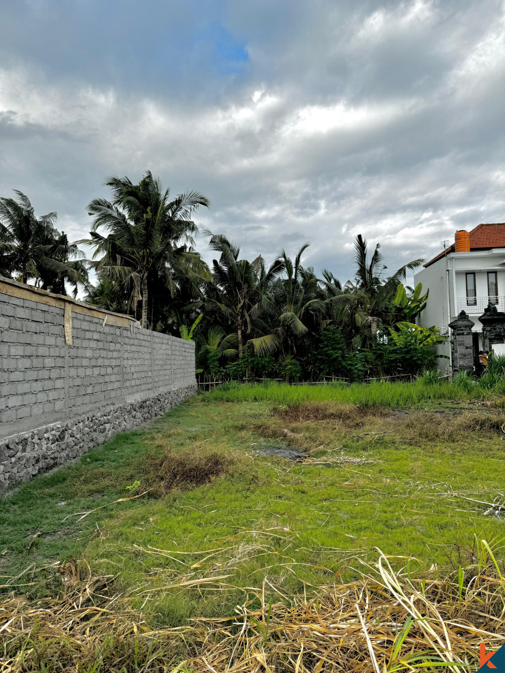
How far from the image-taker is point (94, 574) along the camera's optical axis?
242cm

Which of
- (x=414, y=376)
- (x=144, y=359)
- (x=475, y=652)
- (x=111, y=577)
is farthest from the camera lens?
(x=414, y=376)

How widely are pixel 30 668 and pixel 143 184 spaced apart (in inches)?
604

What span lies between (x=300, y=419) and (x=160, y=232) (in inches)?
383

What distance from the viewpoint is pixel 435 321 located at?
21125 millimetres

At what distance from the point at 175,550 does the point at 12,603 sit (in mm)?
1018

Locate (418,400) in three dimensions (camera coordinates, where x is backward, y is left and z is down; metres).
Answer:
(-10.72, -4.71, 1.80)

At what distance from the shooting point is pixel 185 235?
15547 mm

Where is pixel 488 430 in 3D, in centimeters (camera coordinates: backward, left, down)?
(-699, -436, 173)

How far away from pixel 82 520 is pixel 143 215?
13.0 m

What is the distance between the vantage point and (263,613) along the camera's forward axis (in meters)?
1.87

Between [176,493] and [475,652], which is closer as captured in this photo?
[475,652]

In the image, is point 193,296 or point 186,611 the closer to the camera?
point 186,611

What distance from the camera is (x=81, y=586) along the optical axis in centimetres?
224

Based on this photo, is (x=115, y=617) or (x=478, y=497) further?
(x=478, y=497)

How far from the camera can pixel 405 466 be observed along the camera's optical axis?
15.9ft

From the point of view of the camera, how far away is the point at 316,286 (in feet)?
58.3

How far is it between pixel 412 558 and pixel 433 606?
514 mm

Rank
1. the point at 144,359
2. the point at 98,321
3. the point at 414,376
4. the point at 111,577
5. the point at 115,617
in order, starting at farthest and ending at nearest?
the point at 414,376
the point at 144,359
the point at 98,321
the point at 111,577
the point at 115,617

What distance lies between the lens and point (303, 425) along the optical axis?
7.76 meters

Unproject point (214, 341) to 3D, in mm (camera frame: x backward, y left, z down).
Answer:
(-16781, 1689, 224)

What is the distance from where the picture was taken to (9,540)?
9.70ft

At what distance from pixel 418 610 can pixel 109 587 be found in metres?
1.73
